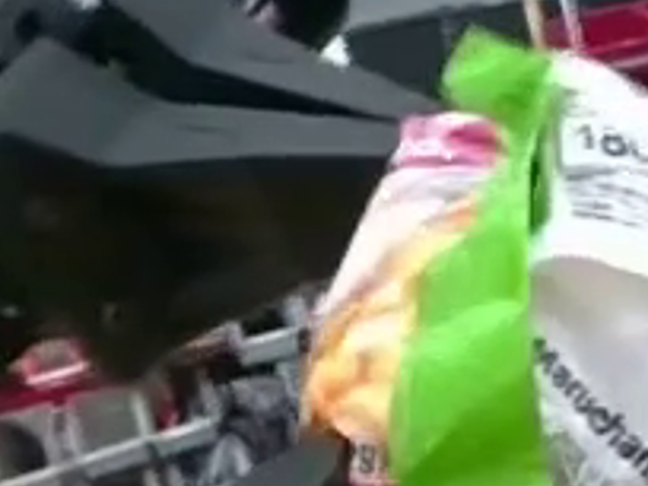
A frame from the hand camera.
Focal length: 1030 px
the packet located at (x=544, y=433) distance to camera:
9 cm
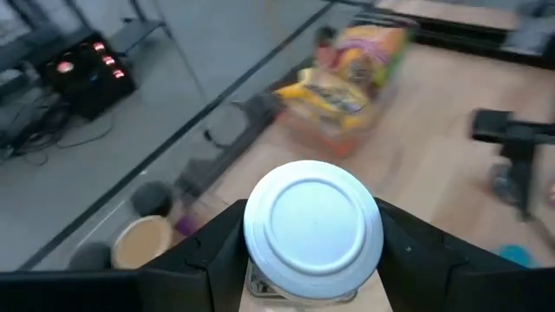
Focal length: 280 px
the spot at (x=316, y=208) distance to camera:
9 cm
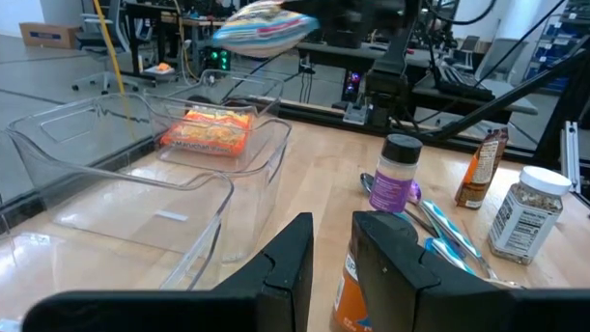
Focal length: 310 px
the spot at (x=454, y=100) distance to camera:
94 cm
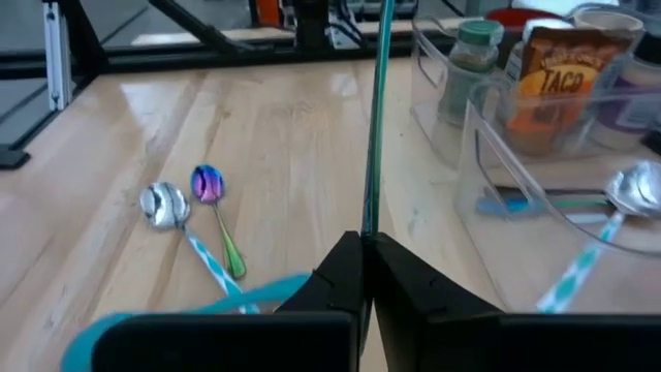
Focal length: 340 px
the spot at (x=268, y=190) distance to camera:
33 cm
